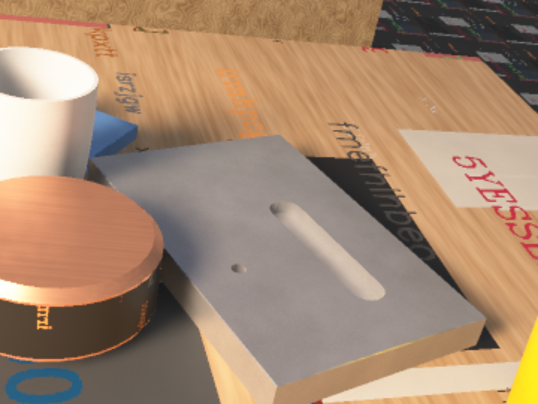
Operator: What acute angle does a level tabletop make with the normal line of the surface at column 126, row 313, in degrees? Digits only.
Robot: 0
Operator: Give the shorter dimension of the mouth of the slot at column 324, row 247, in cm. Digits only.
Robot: 1.7
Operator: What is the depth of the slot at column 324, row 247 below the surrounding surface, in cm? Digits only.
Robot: 0.7
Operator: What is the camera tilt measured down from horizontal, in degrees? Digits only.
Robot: 31
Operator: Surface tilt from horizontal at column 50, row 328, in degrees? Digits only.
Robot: 90
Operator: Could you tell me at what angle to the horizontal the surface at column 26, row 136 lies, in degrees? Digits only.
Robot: 88
